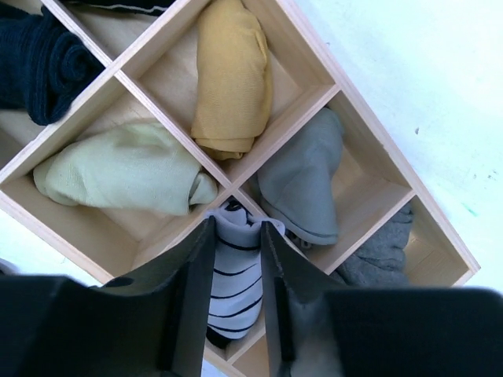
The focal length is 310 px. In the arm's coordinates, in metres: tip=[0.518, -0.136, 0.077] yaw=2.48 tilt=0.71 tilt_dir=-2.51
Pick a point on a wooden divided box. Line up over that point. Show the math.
Wooden divided box: pixel (436, 220)
Where the gripper would land: (238, 227)
Gap right in the image ≈ 0.123 m
Gap up in the image ≈ -0.006 m, ignoring height (the point only appears above the landing spot because of the viewpoint)
Image right, in the arm's axes = (cos(yaw), sin(yaw)) = (cos(2.48), sin(2.48)) = (-0.789, 0.614)
Image up, in the arm's axes = (-sin(yaw), cos(yaw)) = (-0.614, -0.789)
Move = gap right × image right + gap up × image up = 0.123 × (-0.789, 0.614) + (-0.006) × (-0.614, -0.789) = (-0.093, 0.080) m
Goal = tip + move = (0.518, -0.136) + (-0.093, 0.080) = (0.425, -0.056) m
Distance to move = √((-0.093)² + 0.080²) = 0.123 m
Lined up before moving (within 0.02 m)? 0.123 ≥ 0.02, so no
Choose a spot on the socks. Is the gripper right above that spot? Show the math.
Socks: pixel (236, 275)
Where the gripper would land: (238, 227)
Gap right in the image ≈ -0.002 m
Gap up in the image ≈ -0.025 m
Image right, in the arm's axes = (cos(yaw), sin(yaw)) = (cos(2.48), sin(2.48)) = (-0.789, 0.614)
Image up, in the arm's axes = (-sin(yaw), cos(yaw)) = (-0.614, -0.789)
Move = gap right × image right + gap up × image up = -0.002 × (-0.789, 0.614) + (-0.025) × (-0.614, -0.789) = (0.017, 0.018) m
Goal = tip + move = (0.518, -0.136) + (0.017, 0.018) = (0.535, -0.118) m
Distance to move = √(0.017² + 0.018²) = 0.025 m
Lined up (within 0.02 m)? 0.025 ≥ 0.02, so no
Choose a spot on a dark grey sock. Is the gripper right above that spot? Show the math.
Dark grey sock: pixel (385, 255)
Where the gripper would land: (238, 227)
Gap right in the image ≈ 0.101 m
Gap up in the image ≈ -0.034 m
Image right, in the arm's axes = (cos(yaw), sin(yaw)) = (cos(2.48), sin(2.48)) = (-0.789, 0.614)
Image up, in the arm's axes = (-sin(yaw), cos(yaw)) = (-0.614, -0.789)
Move = gap right × image right + gap up × image up = 0.101 × (-0.789, 0.614) + (-0.034) × (-0.614, -0.789) = (-0.059, 0.089) m
Goal = tip + move = (0.518, -0.136) + (-0.059, 0.089) = (0.459, -0.047) m
Distance to move = √((-0.059)² + 0.089²) = 0.107 m
Lined up (within 0.02 m)? 0.107 ≥ 0.02, so no
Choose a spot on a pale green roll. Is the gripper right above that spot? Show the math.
Pale green roll: pixel (118, 169)
Where the gripper would land: (238, 227)
Gap right in the image ≈ -0.058 m
Gap up in the image ≈ 0.026 m
Image right, in the arm's axes = (cos(yaw), sin(yaw)) = (cos(2.48), sin(2.48)) = (-0.789, 0.614)
Image up, in the arm's axes = (-sin(yaw), cos(yaw)) = (-0.614, -0.789)
Move = gap right × image right + gap up × image up = -0.058 × (-0.789, 0.614) + 0.026 × (-0.614, -0.789) = (0.030, -0.056) m
Goal = tip + move = (0.518, -0.136) + (0.030, -0.056) = (0.548, -0.192) m
Distance to move = √(0.030² + (-0.056)²) = 0.064 m
Lined up (within 0.02 m)? 0.064 ≥ 0.02, so no
